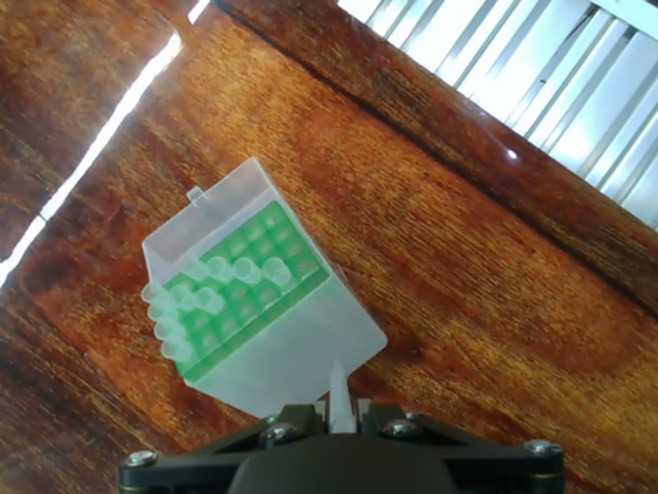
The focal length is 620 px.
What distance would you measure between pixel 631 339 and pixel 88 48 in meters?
0.565

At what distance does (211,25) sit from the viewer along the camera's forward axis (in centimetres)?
58.1

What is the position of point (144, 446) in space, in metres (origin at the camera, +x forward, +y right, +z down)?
(0.581, -0.169, 0.183)

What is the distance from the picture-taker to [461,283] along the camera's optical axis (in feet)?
1.842

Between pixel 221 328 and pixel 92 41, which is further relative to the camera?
pixel 92 41

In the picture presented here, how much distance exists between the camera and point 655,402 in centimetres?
54.6

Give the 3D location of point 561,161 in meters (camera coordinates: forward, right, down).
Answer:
(0.559, 0.212, -0.078)

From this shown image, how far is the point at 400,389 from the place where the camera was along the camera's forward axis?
0.563 metres

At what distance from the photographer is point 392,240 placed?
567 mm

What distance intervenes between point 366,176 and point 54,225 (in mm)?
295

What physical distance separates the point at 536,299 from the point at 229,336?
285 mm

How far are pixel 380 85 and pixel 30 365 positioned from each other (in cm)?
41.5

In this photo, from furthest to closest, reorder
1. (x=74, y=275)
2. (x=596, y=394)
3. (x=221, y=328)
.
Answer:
1. (x=74, y=275)
2. (x=596, y=394)
3. (x=221, y=328)

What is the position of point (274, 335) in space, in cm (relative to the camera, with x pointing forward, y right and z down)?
(43.8, -3.8, 6.2)

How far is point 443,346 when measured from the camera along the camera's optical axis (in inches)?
22.11

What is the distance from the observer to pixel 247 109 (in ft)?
1.896

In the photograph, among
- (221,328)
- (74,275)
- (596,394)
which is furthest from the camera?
(74,275)

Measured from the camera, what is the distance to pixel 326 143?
57.3 cm

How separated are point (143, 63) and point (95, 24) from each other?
0.059 metres

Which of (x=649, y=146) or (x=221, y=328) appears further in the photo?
(x=649, y=146)

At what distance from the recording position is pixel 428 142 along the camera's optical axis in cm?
56.6

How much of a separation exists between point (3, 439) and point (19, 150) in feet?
0.883

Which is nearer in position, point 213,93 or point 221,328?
point 221,328
